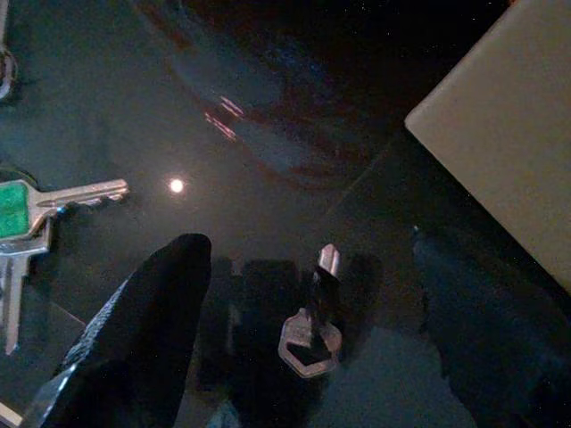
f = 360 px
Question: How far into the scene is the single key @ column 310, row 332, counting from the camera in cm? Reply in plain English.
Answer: I'd estimate 11.8 centimetres.

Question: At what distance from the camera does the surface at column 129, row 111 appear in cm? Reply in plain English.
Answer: The surface at column 129, row 111 sits about 13.4 centimetres away.

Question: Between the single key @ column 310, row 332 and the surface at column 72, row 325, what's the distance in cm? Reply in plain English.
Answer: ~7.9 centimetres

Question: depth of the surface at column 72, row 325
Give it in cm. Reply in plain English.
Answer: 11.9 centimetres.

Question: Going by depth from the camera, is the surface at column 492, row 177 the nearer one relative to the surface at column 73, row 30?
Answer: Yes.

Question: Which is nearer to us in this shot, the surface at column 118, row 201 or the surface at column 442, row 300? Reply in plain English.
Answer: The surface at column 442, row 300 is nearer the lens.

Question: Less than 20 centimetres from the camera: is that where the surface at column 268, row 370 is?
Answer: Yes.

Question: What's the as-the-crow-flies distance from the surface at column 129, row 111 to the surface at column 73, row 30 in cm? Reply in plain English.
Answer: That's roughly 4.3 centimetres.

